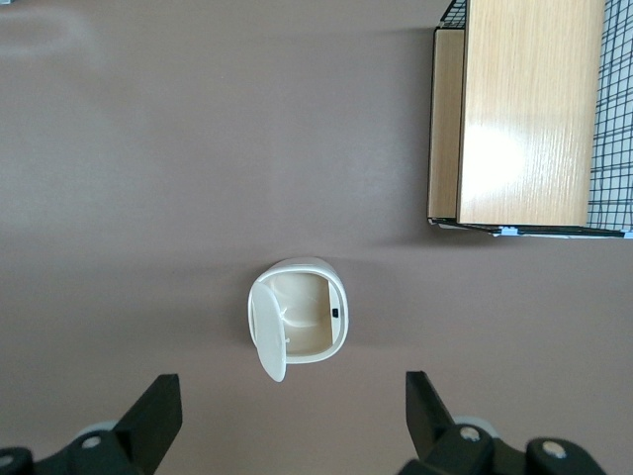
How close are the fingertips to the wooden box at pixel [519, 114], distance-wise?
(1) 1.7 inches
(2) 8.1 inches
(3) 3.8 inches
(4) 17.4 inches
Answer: (4)
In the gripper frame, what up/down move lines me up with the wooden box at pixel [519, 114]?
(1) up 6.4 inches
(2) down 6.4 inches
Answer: (1)
